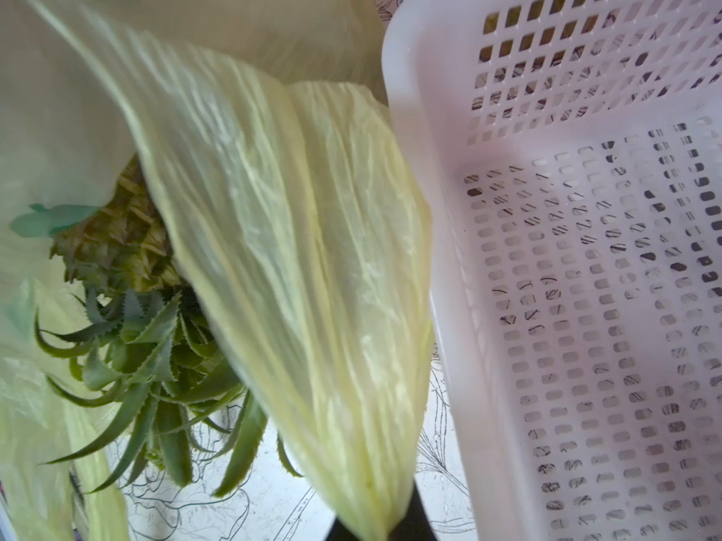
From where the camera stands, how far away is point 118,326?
166mm

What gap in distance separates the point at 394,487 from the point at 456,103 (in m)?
0.171

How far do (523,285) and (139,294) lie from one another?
226 mm

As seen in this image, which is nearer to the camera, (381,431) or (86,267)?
(381,431)

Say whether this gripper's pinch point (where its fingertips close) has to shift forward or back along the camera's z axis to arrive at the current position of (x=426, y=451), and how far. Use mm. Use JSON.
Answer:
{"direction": "forward", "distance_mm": 105}

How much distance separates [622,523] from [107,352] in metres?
0.303

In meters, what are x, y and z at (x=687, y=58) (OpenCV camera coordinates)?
(0.199, -0.120, 0.171)

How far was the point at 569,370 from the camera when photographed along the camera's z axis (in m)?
0.189

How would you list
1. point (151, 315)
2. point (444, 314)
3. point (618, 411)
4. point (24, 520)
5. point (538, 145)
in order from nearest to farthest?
point (444, 314) < point (151, 315) < point (618, 411) < point (538, 145) < point (24, 520)

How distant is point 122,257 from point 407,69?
16.1 cm

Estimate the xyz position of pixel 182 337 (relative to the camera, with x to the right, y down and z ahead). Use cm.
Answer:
(-9.1, 3.2, 16.2)

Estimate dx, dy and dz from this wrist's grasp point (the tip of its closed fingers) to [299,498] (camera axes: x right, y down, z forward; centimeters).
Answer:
(-4.7, 9.4, 11.5)

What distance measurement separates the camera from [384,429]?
81mm

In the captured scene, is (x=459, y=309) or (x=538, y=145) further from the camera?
(x=538, y=145)

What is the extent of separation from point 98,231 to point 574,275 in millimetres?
276

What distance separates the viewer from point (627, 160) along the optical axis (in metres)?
0.199

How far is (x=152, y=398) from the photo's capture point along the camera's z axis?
0.170 meters

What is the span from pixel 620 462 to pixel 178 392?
259 millimetres

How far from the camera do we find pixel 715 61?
17.5 centimetres

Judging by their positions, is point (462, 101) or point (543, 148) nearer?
point (462, 101)

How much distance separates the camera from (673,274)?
186 mm

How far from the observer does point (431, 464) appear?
0.199m

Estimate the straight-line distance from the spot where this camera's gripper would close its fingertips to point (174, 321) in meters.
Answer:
0.120

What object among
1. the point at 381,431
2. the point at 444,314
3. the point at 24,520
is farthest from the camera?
the point at 24,520

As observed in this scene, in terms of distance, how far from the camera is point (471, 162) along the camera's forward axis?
215 millimetres

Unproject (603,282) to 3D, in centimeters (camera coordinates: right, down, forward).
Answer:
(16.2, 0.7, 19.2)

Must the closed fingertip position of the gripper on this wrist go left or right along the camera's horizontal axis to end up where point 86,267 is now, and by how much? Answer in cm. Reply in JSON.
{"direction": "left", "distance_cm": 14.5}
